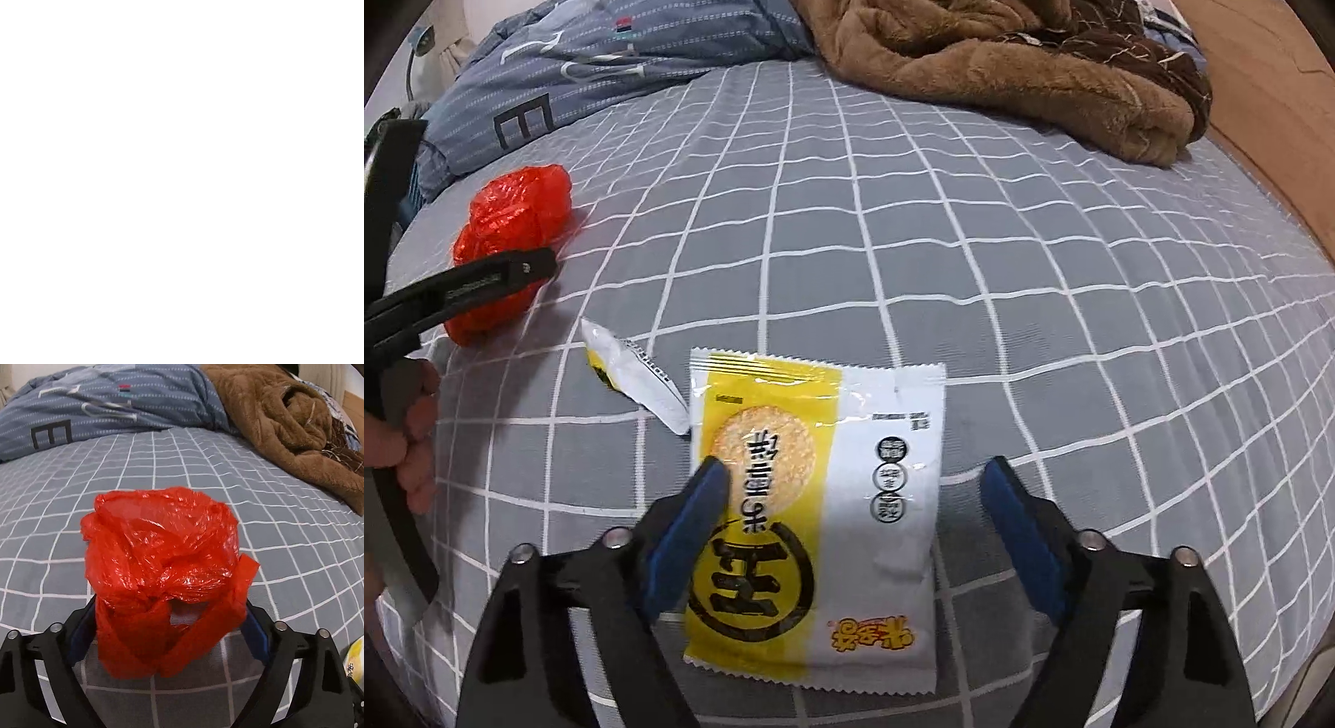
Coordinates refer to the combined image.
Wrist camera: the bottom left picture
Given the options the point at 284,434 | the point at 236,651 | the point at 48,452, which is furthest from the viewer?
the point at 48,452

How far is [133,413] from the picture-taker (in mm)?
359

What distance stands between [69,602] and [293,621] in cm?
18.6

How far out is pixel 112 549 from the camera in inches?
3.04

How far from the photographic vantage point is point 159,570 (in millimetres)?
72

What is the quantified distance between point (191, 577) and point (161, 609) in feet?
0.062

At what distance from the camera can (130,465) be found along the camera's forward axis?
0.266 metres

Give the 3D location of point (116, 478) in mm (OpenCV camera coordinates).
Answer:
(-98, -104, 233)

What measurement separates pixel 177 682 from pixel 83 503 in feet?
0.708

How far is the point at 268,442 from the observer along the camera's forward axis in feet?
1.058

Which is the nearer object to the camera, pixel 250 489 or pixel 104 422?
pixel 250 489

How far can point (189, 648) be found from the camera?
0.075m

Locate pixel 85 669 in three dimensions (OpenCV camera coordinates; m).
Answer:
(-0.064, 0.085, 0.082)

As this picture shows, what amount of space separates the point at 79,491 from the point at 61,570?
13.7cm

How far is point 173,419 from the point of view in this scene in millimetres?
410

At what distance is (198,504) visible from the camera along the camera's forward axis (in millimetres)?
88

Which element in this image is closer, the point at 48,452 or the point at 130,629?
the point at 130,629
